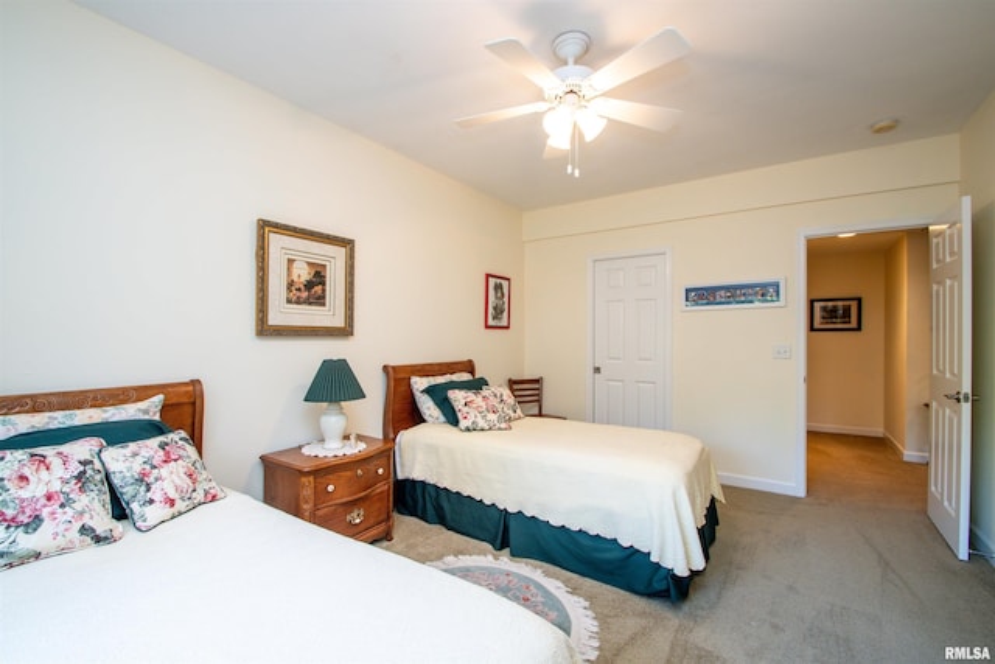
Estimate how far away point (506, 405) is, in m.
3.363
